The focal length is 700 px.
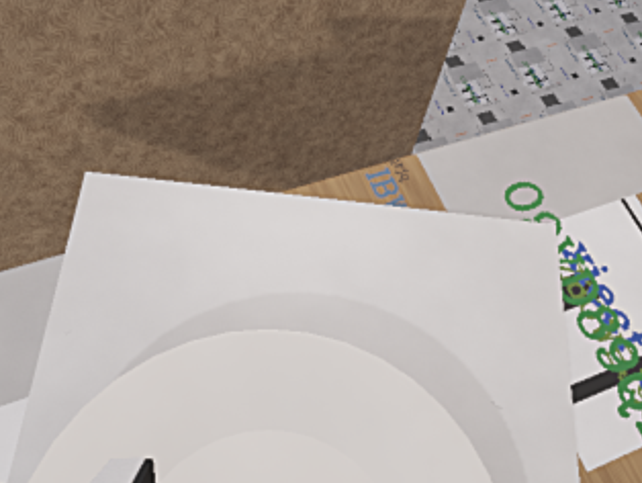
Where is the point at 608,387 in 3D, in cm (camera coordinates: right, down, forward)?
(16.2, 8.3, 38.8)

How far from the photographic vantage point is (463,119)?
159.2 centimetres

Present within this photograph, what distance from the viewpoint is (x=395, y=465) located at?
346 millimetres

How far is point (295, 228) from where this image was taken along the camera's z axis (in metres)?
0.416

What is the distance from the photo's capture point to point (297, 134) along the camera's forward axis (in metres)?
0.951

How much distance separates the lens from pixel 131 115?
0.799 m

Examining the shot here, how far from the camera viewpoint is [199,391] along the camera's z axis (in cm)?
35.1

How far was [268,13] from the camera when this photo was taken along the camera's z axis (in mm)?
747

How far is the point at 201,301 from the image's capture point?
38.8 cm

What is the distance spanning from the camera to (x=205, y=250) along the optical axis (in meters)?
0.403
